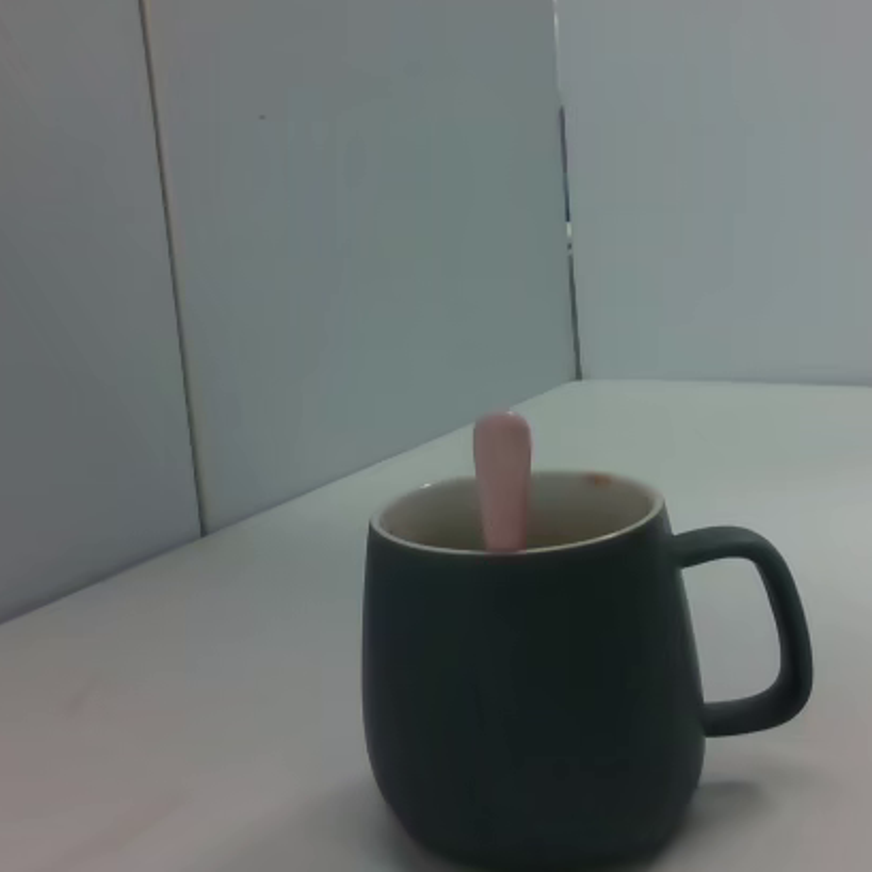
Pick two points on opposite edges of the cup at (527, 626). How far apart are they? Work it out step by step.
True size ~ 11.1 cm
Edges: (399, 496), (694, 796)
Size in the image = sqrt((694 - 399)**2 + (796 - 496)**2) = 421 px
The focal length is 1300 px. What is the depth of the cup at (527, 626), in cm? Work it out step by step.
Depth = focal length * true size / size in the image = 1300 * 11.1 / 421 = 34.3 cm
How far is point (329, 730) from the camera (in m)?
0.425
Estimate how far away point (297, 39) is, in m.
0.682
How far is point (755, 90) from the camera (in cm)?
84.6
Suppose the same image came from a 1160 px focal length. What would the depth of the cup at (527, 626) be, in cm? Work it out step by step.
Depth = focal length * true size / size in the image = 1160 * 11.1 / 421 = 30.6 cm
